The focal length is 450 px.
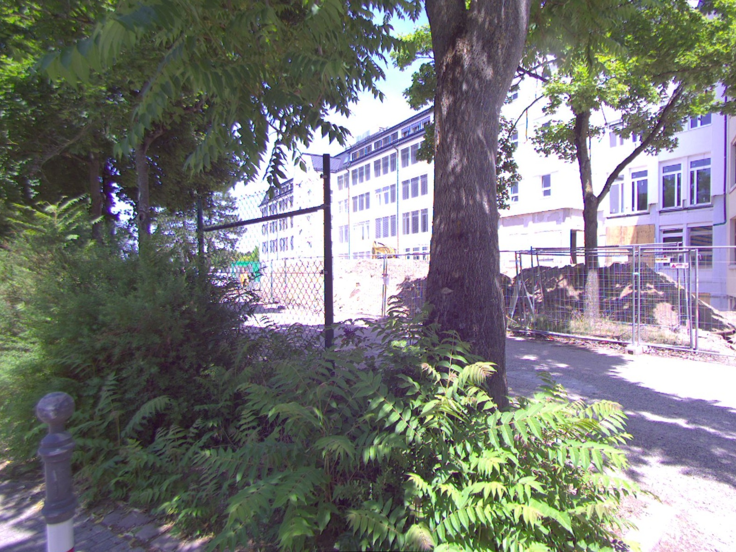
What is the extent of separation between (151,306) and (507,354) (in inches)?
248

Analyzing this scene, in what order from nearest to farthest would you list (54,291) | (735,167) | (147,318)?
(147,318), (54,291), (735,167)

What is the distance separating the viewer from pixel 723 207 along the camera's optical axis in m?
26.3

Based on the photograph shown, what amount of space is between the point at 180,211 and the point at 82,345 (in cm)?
1565

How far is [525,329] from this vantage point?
10.8 metres

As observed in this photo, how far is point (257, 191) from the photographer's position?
91.8 inches

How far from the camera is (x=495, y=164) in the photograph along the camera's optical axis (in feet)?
9.43

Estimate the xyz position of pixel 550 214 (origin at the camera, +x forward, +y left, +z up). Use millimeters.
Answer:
(33716, -13769, 4479)

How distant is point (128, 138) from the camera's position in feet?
6.34

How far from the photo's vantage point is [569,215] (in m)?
33.2

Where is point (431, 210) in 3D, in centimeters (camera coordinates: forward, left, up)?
(291, -41, 40)

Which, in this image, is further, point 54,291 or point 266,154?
point 54,291

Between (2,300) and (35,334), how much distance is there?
67.4 inches

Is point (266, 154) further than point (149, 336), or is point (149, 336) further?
point (149, 336)

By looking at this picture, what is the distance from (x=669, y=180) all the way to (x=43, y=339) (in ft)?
115

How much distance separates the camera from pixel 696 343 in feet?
28.5

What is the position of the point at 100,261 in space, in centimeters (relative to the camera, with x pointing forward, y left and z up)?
(466, 271, 13)

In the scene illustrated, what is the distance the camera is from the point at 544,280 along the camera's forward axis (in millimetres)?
14620

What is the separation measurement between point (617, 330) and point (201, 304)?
8.88 meters

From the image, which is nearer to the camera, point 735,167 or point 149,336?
point 149,336

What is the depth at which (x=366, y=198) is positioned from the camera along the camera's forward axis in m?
64.2

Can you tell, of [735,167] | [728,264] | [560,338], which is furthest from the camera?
[728,264]

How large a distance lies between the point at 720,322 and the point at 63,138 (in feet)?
53.8
